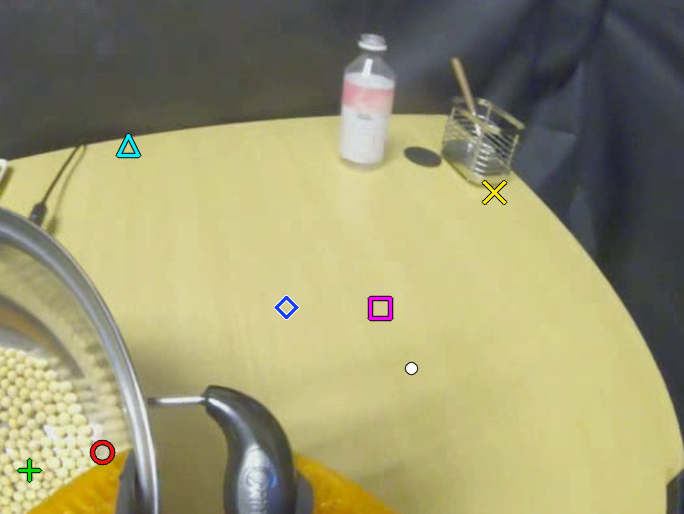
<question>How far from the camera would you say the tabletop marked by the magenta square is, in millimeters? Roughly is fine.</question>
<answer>380</answer>
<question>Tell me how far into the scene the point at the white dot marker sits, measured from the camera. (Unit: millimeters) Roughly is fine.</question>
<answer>338</answer>
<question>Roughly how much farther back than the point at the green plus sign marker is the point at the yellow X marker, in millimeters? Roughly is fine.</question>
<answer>433</answer>
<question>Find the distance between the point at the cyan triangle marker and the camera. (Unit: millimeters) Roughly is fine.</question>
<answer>533</answer>
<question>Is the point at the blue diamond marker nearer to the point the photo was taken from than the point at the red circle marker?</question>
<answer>no</answer>
